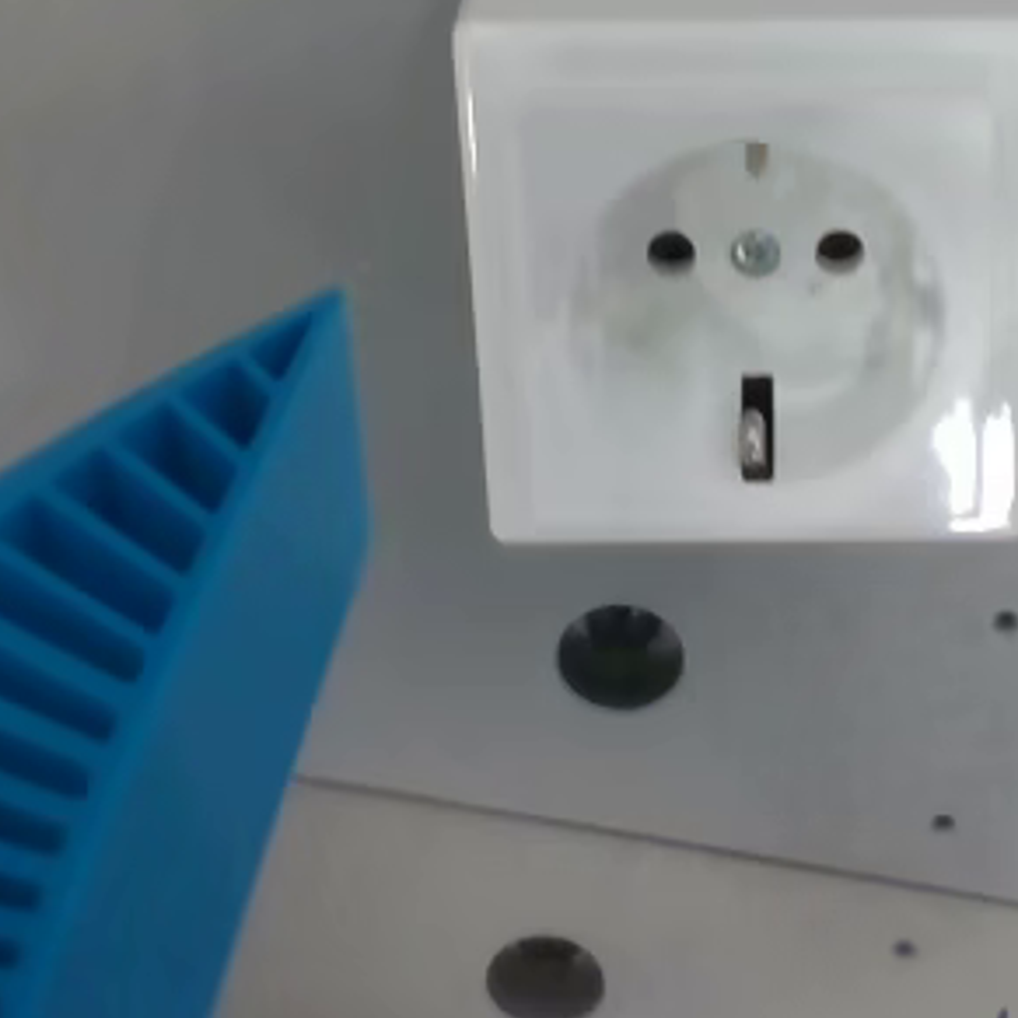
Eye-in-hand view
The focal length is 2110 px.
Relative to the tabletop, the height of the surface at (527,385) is 5 centimetres.
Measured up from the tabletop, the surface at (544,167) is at 5 centimetres.
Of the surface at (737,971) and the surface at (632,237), the surface at (737,971) is lower.
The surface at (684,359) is 4 centimetres above the tabletop.
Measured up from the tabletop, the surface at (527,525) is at 5 centimetres.
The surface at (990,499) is 5 centimetres above the tabletop.
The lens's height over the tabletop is 25 centimetres.
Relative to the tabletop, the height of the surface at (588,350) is 4 centimetres.
